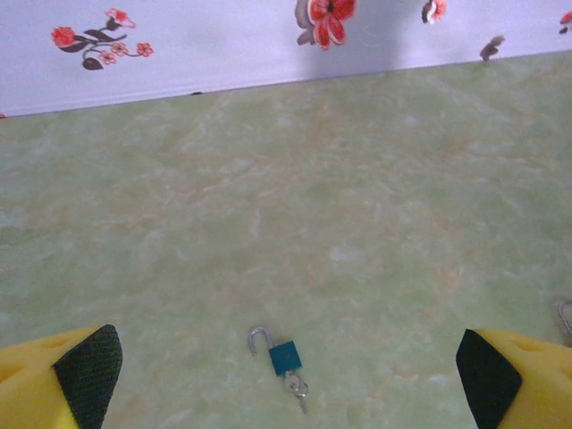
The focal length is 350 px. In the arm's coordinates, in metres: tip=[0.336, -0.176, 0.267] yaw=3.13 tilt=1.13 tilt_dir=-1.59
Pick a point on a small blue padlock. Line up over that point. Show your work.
Small blue padlock: at (284, 357)
Where the gripper would land: (283, 420)
Offset right in the image ≈ -0.001 m
Offset up in the image ≈ 0.049 m
Image right, in the arm's axes = (cos(yaw), sin(yaw)) = (cos(3.13), sin(3.13)) = (-1.000, 0.012)
Image up, in the arm's axes = (-sin(yaw), cos(yaw)) = (-0.012, -1.000)
Move = offset right × image right + offset up × image up = -0.001 × (-1.000, 0.012) + 0.049 × (-0.012, -1.000) = (0.000, -0.049) m
Goal = tip + move = (0.336, -0.176) + (0.000, -0.049) = (0.336, -0.225) m
Distance to move = √(0.000² + (-0.049)²) = 0.049 m
Lined up to begin with (within 0.02 m)? 0.049 ≥ 0.02, so no
